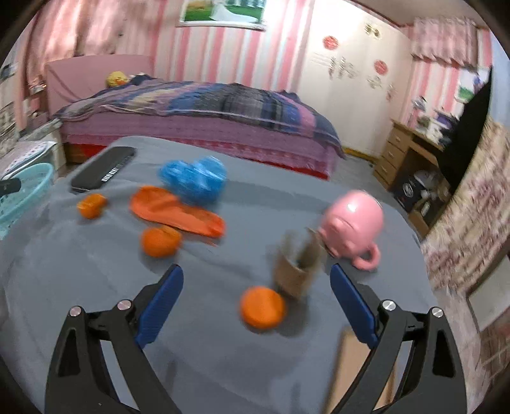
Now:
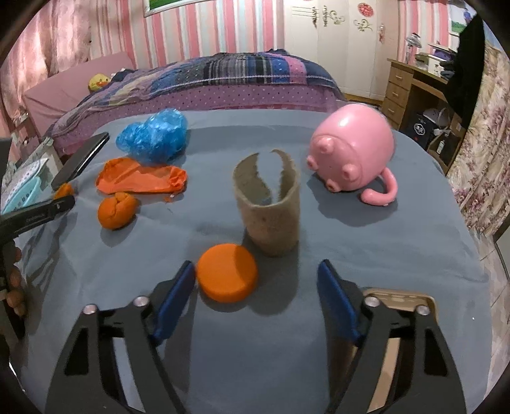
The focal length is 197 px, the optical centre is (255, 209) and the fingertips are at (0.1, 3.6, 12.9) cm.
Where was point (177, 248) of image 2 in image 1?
[220, 284]
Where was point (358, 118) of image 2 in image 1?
[362, 207]
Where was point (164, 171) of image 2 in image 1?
[205, 215]
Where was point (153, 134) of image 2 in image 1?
[199, 179]
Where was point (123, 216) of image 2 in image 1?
[171, 249]
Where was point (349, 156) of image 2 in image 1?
[351, 236]
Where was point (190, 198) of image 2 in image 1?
[229, 246]
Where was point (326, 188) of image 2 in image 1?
[328, 253]
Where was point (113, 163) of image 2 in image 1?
[148, 189]
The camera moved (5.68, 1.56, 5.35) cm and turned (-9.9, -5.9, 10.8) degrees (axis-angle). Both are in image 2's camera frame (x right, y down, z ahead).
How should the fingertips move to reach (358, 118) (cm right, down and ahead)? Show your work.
In image 1: (362, 207)
Lens distortion: too large to triangulate
Depth ≈ 14.4 cm
Right of the camera ≈ 9.1 cm
Down from the camera ≈ -8.1 cm
From the fingertips = (right, down, depth) - fingertips = (9.1, -8.1, 14.4) - (0.1, 3.6, 12.9) = (9.0, -11.7, 1.5) cm
Is that point where the fingertips would close? no
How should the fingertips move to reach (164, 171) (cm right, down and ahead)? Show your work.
In image 1: (205, 215)
Lens distortion: too large to triangulate
Depth ≈ 19.5 cm
Right of the camera ≈ -9.9 cm
Down from the camera ≈ -4.1 cm
From the fingertips = (right, down, depth) - fingertips = (-9.9, -4.1, 19.5) - (0.1, 3.6, 12.9) = (-10.0, -7.7, 6.6) cm
Is that point where the fingertips would close? no
